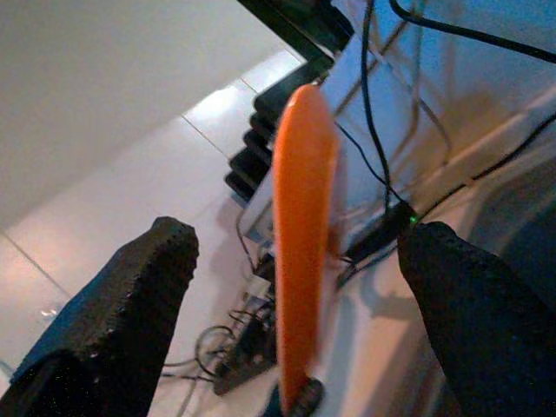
Depth check: which is nearer the camera, point <493, 346> or point <360, 52>?
point <493, 346>

How far back from the lens is point <534, 312>?
63 mm

What depth does the camera see point <350, 345> at?
381 mm

I'm trying to tell which is farther from the camera, point <488, 157> or point <223, 262>.
point <223, 262>

So how far away from us is point <449, 69> in this picture?
371 mm

What distance separates point <449, 69> from point <534, 312>?
375 mm

How far does point <360, 52> sit from point <488, 157>?
196 mm

